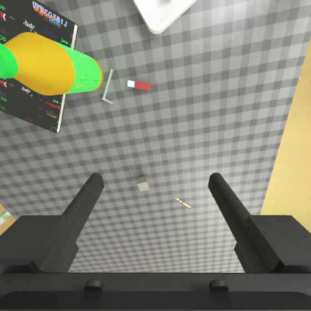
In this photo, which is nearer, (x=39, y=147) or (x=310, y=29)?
(x=310, y=29)

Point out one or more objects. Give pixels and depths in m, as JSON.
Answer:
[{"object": "hex key", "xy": [107, 87], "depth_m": 0.317}, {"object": "plug", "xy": [139, 85], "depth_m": 0.308}, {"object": "book", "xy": [14, 90], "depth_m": 0.308}, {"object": "bottle", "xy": [48, 65], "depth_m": 0.162}, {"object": "cube", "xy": [143, 183], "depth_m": 0.416}]

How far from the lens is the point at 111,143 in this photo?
0.388 m

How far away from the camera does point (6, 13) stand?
0.817 feet

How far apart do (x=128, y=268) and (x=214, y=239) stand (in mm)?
478

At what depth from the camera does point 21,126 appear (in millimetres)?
361

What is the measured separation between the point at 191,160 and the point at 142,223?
1.101 feet

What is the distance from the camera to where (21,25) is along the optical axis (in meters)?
0.257

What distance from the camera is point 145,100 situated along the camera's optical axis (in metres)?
0.335

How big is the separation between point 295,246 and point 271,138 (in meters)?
0.448

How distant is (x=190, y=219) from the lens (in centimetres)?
54.4

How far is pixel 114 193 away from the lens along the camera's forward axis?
47.6cm

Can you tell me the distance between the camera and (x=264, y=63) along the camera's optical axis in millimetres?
303

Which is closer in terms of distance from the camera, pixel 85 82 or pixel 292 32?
pixel 85 82

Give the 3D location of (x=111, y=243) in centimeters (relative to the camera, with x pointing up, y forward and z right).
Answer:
(-39.8, 61.3, -19.9)

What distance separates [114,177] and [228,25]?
46.9 centimetres

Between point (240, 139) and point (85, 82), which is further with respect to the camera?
point (240, 139)

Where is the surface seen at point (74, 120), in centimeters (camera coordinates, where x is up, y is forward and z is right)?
(9.1, 35.6, -21.2)
